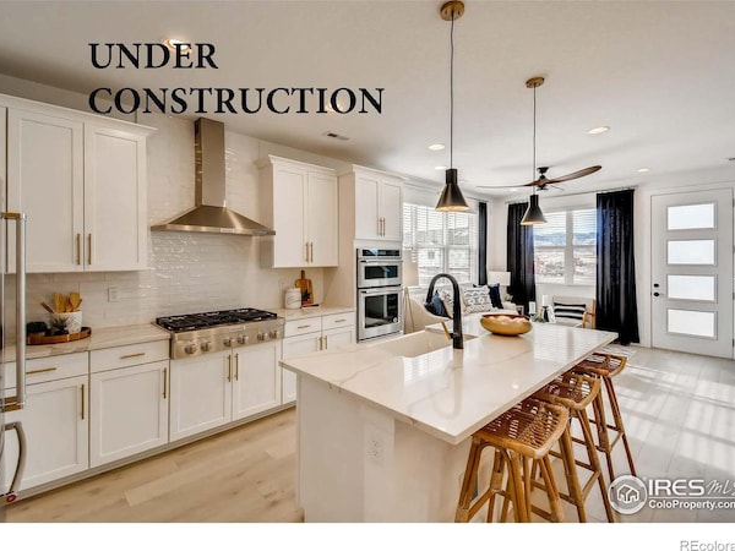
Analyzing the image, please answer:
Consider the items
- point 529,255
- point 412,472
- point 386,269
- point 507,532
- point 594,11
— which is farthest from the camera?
point 529,255

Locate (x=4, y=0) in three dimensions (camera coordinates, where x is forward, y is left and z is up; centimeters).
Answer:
(167, 168, 127)

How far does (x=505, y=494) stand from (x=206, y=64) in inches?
111

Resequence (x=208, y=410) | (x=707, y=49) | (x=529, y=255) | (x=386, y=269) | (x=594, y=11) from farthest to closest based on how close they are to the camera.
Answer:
(x=529, y=255), (x=386, y=269), (x=208, y=410), (x=707, y=49), (x=594, y=11)

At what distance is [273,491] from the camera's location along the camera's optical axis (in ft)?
7.15

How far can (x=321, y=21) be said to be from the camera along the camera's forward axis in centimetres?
185

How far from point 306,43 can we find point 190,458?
9.14 feet

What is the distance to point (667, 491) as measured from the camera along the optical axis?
2.22m

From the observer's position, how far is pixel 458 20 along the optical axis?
72.6 inches

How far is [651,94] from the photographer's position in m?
2.67

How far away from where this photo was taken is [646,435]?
2.83m

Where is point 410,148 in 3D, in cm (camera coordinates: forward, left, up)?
(393, -47, 137)

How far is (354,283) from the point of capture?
379 centimetres

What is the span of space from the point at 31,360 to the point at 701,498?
3916 millimetres

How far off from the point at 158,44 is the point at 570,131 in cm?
338

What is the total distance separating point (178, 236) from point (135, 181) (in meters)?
0.60

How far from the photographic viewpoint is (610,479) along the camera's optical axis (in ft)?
7.11

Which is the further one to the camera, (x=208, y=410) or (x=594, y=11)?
(x=208, y=410)

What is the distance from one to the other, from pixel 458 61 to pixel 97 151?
243 centimetres

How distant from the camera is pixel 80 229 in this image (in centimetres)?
237

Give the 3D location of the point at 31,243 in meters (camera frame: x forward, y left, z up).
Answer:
(2.19, 2.04, 0.20)

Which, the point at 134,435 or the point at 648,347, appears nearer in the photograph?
the point at 134,435

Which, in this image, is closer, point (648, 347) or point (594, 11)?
point (594, 11)
